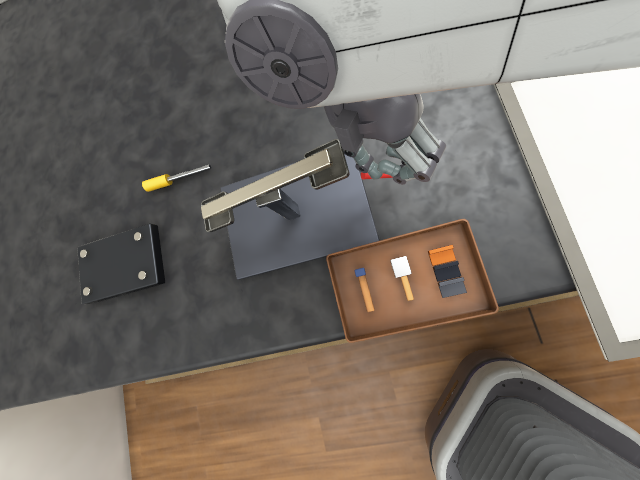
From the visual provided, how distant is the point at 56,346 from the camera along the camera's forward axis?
0.561 meters

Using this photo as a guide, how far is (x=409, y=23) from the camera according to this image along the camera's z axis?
89 millimetres

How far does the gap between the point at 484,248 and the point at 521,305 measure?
82.0cm

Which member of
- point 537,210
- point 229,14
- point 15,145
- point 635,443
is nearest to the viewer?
point 229,14

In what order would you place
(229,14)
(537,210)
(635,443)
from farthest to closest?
(635,443) → (537,210) → (229,14)

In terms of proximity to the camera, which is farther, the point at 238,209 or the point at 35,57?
the point at 35,57

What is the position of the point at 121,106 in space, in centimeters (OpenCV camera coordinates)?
(-44.5, -29.9, 60.8)

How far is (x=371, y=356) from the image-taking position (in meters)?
1.123

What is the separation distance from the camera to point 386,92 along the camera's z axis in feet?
0.382

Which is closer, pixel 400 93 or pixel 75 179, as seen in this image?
pixel 400 93

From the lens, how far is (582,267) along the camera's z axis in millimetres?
374

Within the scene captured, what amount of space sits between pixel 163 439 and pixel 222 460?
314mm

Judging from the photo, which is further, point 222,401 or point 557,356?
point 222,401

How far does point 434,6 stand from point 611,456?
1.060 metres

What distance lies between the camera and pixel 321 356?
45.90 inches

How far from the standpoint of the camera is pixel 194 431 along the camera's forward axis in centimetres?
124.4

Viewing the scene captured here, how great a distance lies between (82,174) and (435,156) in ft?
2.400

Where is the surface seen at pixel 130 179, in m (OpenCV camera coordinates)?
(-0.403, -0.129, 0.576)

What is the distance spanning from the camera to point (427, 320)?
1.353ft

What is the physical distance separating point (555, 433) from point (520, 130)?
26.29 inches

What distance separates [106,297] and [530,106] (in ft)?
2.660

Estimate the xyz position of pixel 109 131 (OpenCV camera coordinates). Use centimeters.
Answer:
(-47.1, -24.3, 60.6)

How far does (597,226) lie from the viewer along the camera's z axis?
1.244 ft
